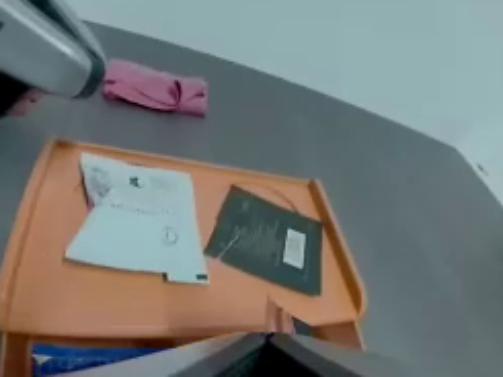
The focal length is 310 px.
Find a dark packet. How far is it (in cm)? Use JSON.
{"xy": [272, 238], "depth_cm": 23.6}
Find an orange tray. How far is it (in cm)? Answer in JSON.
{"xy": [27, 228], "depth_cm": 15.2}
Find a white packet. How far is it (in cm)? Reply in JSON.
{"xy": [132, 224], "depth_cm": 17.4}
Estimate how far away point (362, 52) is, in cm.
67.2
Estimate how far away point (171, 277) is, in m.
0.174
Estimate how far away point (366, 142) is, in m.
0.639
